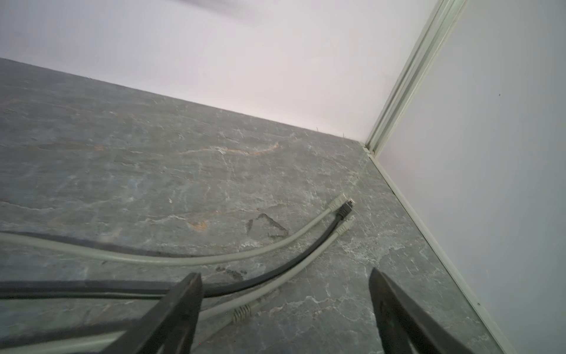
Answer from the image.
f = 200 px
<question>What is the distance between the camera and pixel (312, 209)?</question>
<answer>about 278 mm</answer>
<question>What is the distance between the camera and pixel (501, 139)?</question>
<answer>about 279 mm</answer>
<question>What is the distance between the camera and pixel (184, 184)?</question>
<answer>about 252 mm</answer>
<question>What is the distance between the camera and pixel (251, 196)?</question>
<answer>about 267 mm</answer>
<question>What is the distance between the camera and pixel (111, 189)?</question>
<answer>about 219 mm</answer>
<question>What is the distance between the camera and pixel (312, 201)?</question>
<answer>about 290 mm</answer>
